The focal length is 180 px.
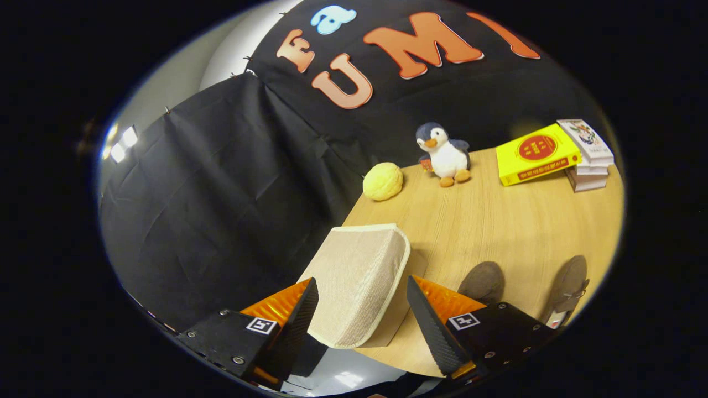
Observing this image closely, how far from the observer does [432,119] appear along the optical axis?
0.657 meters

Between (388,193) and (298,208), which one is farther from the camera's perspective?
(298,208)

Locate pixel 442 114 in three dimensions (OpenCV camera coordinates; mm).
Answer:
(343, -439, 606)

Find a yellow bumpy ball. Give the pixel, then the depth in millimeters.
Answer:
[383, 180], 671 millimeters

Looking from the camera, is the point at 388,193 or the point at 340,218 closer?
the point at 388,193

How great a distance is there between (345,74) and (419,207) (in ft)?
2.515

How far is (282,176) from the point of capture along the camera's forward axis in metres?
0.987

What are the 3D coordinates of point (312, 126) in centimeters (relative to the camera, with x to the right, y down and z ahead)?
(-31.7, -61.9, 108.8)

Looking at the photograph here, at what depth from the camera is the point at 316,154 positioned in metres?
1.097

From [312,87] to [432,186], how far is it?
0.882 metres

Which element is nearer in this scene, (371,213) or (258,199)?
(371,213)

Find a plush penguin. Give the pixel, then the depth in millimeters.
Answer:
[445, 152], 519 millimeters

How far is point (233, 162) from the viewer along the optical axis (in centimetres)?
80.3

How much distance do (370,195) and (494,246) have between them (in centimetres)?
50.5

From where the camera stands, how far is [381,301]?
24.7cm

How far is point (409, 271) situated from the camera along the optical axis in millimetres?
328

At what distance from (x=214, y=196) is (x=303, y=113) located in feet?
2.663

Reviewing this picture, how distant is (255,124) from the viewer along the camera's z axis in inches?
35.07

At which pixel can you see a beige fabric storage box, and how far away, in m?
[354,260], 0.308 m

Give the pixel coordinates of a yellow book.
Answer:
[536,153]

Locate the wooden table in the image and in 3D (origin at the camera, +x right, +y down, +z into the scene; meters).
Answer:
(498, 221), at (0.335, 0.042, 0.346)

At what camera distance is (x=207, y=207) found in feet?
2.251
